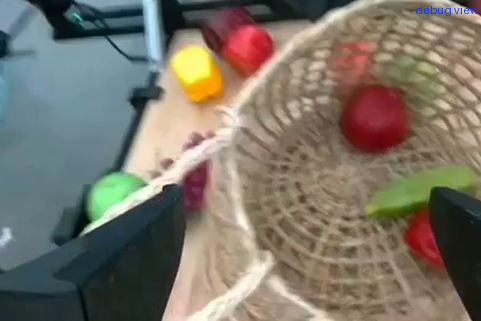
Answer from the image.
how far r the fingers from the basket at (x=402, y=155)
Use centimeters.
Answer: The gap is 42.6 cm.
